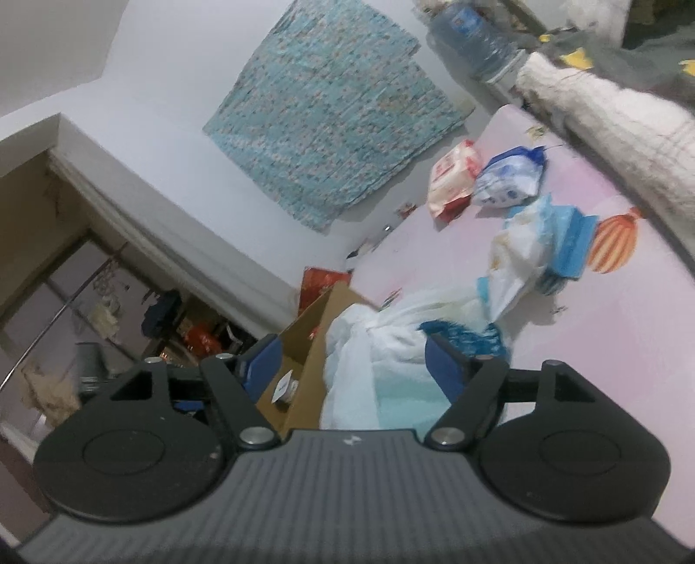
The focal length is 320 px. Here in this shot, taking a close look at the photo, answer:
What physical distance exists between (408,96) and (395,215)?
2.416 ft

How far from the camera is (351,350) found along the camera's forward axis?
30.9 cm

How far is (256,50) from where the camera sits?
5.075ft

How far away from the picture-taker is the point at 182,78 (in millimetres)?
1675

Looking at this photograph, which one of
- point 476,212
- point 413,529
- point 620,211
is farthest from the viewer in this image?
point 476,212

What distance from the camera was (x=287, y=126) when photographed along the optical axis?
180.6 centimetres

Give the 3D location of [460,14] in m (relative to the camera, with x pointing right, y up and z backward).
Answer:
(0.519, 1.224, -1.142)

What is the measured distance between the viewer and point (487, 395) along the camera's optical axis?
0.234 ft

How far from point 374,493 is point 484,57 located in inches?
66.94

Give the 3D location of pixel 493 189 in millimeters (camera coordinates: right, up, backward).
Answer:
(205, 117, -434)

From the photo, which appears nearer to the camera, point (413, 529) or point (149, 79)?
point (413, 529)

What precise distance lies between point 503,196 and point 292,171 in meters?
1.721

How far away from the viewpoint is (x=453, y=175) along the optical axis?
0.565m

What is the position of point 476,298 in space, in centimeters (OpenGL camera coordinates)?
(13.0, -3.0, -32.5)

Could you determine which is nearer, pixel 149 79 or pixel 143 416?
pixel 143 416

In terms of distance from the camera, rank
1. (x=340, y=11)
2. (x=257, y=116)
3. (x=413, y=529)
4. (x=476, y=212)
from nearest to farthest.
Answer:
(x=413, y=529), (x=476, y=212), (x=340, y=11), (x=257, y=116)

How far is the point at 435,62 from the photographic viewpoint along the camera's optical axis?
1.460 m

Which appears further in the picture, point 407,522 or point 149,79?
point 149,79

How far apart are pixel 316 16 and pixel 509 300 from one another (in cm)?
185.1

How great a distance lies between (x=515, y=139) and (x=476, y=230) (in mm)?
202

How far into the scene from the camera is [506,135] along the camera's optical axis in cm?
55.3

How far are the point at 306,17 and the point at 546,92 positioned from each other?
1636mm

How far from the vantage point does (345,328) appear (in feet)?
1.189
